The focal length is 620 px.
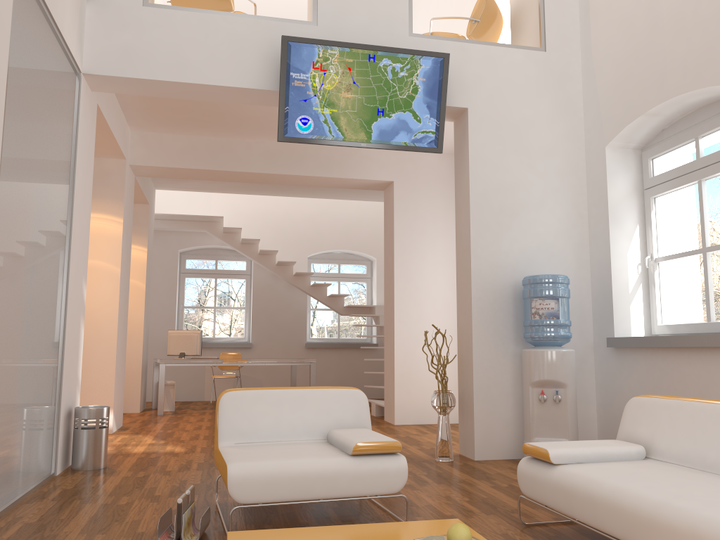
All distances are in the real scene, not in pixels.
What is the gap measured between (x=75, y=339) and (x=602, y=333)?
14.1 ft

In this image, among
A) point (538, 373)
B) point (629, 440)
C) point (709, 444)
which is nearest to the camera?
point (709, 444)

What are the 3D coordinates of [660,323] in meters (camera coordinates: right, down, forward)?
(2.47, 0.44, 5.12)

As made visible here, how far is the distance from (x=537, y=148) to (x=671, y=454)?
3.25m

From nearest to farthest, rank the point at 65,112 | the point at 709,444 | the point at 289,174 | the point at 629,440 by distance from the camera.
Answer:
the point at 709,444 < the point at 629,440 < the point at 65,112 < the point at 289,174

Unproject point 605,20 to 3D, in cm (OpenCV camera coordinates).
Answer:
(212, -216, 540)

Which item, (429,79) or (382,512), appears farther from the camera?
(429,79)

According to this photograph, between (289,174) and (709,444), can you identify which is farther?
(289,174)

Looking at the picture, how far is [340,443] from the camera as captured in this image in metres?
3.34

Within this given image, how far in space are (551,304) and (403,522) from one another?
2722mm

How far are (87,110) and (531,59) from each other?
3.84m

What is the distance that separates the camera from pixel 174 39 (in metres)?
4.97

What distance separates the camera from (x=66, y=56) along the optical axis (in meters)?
4.40

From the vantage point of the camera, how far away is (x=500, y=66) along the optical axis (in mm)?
5566

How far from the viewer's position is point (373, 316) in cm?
1020

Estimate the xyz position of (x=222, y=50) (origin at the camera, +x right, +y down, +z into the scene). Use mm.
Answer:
(-1112, -1772, 5044)

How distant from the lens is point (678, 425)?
298 centimetres

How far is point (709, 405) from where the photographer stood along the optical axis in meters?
2.86

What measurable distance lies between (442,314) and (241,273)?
4.98m

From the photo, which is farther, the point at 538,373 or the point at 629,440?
the point at 538,373

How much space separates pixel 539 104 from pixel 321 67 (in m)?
2.02

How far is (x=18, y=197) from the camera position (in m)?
3.49

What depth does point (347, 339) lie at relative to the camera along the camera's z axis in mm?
11783
